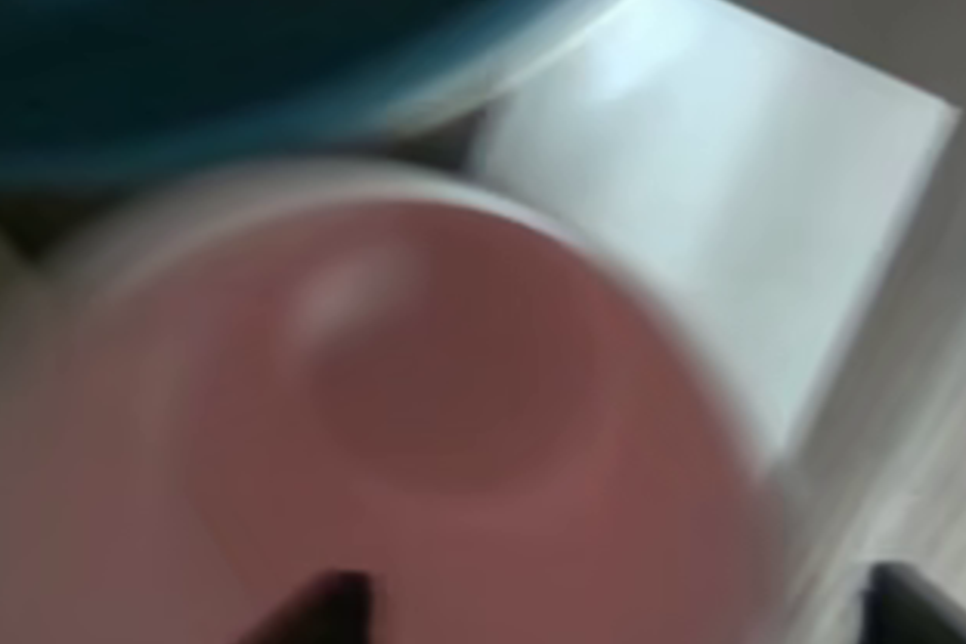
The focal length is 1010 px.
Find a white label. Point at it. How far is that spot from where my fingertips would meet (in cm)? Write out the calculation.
Where the fingertips would meet: pixel (582, 618), depth ~ 9.5 cm
White label: pixel (726, 168), depth ~ 17.6 cm
Ahead = object depth - fingertip depth = 17.6 - 9.5 = 8.1 cm
Right of the fingertips ~ 2.4 cm
Down from the fingertips ~ -5.0 cm
Straight-line distance = sqrt(ahead**2 + right**2 + down**2) = sqrt(8.1**2 + 2.4**2 + (-5.0)**2) = 9.8 cm
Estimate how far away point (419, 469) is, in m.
0.166
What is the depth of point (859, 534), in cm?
18.1
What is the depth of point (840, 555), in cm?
18.1
